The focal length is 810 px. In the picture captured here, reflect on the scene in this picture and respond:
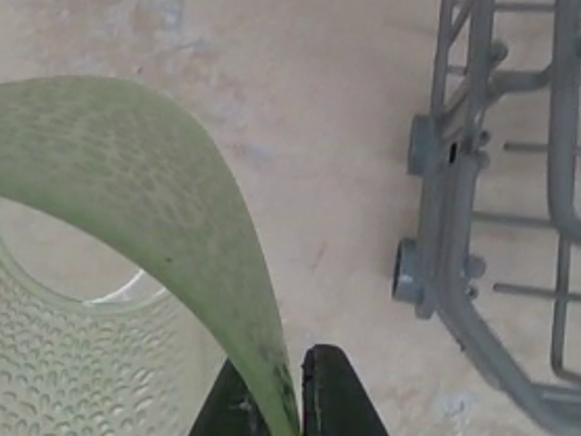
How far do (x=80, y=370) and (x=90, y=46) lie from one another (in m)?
0.248

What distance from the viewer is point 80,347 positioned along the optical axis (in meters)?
0.156

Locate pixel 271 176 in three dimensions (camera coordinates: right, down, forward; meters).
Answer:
(-0.008, -0.019, 0.362)

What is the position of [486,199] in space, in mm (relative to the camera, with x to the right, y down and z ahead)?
(84, -9, 355)

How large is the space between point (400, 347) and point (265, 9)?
16.2 cm

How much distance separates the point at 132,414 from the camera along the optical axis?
0.149 m

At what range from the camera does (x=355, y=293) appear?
1.168 ft

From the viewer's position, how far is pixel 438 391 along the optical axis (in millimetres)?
351

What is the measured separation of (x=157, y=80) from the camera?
0.368 meters

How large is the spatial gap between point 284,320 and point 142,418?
0.209 meters

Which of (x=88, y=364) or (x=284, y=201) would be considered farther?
(x=284, y=201)

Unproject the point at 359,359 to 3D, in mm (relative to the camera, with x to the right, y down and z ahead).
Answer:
(29, 59, 354)

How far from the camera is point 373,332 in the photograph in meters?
0.354

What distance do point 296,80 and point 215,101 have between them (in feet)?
0.125

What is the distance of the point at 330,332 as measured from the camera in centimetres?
35.5

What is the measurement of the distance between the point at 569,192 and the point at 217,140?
225 millimetres

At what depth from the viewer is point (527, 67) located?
14.09 inches

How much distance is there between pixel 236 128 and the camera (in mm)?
365

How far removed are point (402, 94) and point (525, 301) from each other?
0.337 feet

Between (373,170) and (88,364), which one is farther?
(373,170)
